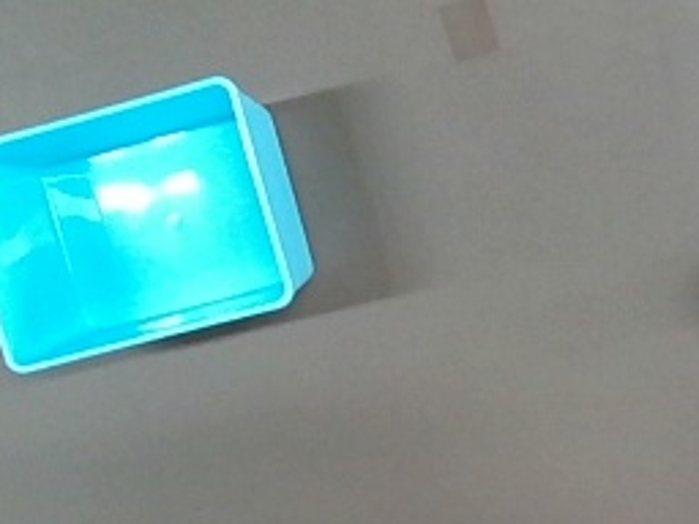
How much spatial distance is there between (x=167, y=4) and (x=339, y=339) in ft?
0.634

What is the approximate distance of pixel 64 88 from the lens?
0.594 meters

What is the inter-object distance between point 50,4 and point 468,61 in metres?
0.219

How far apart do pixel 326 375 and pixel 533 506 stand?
0.132 m

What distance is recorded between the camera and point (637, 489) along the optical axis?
1.781 ft

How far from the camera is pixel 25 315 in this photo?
1.820 feet

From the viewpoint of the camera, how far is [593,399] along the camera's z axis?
0.544 metres

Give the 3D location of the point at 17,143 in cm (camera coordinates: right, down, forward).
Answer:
(-15.0, -5.4, 53.1)

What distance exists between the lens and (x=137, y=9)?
1.907ft

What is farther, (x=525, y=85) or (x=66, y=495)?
(x=66, y=495)

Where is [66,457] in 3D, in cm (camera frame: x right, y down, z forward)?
(-15.2, 10.8, 61.1)

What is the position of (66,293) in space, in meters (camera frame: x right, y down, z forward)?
(-0.145, 0.018, 0.591)

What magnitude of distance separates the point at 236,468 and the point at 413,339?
122 millimetres

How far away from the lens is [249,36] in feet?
1.868

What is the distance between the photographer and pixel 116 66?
58.6cm

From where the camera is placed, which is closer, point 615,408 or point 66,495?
point 615,408

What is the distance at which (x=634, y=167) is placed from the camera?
1.740 feet

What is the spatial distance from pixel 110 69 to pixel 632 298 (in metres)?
0.296

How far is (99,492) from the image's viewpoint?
0.609m

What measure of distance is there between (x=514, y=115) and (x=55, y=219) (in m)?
0.248
